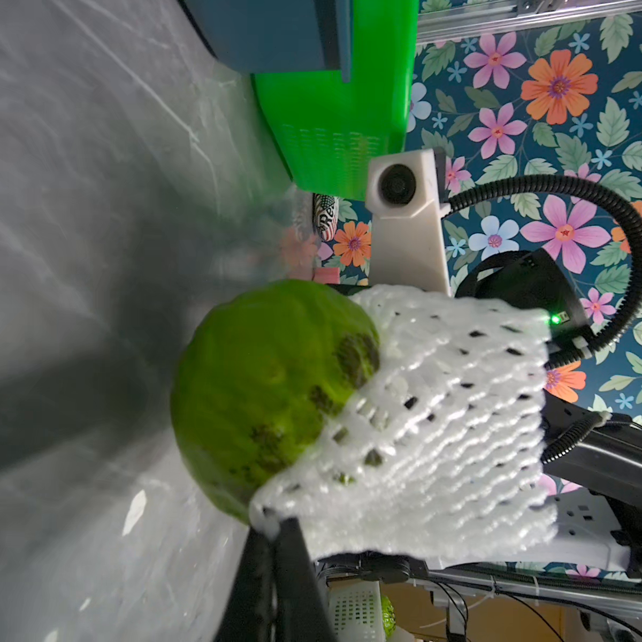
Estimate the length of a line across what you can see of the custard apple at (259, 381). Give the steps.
Physical span ≈ 6.5 cm
Edges: (187, 467), (337, 290)
Span in pixels = sqrt((337 - 187)^2 + (467 - 290)^2) = 232 px
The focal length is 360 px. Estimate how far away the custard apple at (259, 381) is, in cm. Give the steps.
Depth = focal length * physical span / span in pixels = 360 * 6.5 / 232 = 10.1 cm
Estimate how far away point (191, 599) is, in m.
0.162
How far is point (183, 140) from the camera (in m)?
0.147
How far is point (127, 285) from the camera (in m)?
0.113
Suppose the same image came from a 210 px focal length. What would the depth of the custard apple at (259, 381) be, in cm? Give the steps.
Depth = focal length * physical span / span in pixels = 210 * 6.5 / 232 = 5.9 cm
